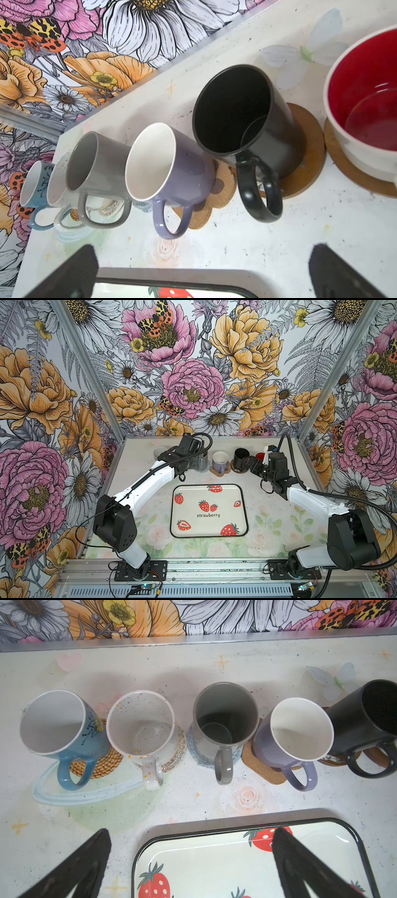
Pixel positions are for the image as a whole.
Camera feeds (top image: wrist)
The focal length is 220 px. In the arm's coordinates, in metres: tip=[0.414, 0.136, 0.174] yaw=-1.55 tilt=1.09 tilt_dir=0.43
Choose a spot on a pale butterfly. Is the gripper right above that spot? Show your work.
Pale butterfly: at (306, 53)
Spot straight below the gripper: (304, 254)
Gap right in the picture: about 0.048 m
Gap up in the picture: about 0.215 m
Picture right, in the arm's axes = (cos(yaw), sin(yaw)) = (cos(-1.55), sin(-1.55)) = (0.021, -1.000)
Picture up, in the arm's axes = (-sin(yaw), cos(yaw)) = (1.000, 0.021)
Move = gap right * picture right + gap up * picture up = 0.048 * (0.021, -1.000) + 0.215 * (1.000, 0.021) = (0.216, -0.043) m
New position = tip + move = (0.414, 0.136) + (0.216, -0.043) = (0.630, 0.093) m
Length of the move = sqrt(0.216^2 + (-0.043)^2) = 0.220 m
Lined up (within 0.02 m)? 0.220 >= 0.02, so no
